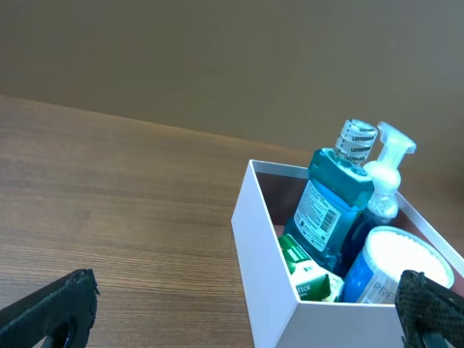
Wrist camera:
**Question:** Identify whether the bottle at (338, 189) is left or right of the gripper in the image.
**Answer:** right

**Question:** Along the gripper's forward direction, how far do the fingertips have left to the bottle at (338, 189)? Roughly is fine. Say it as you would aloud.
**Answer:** nineteen centimetres

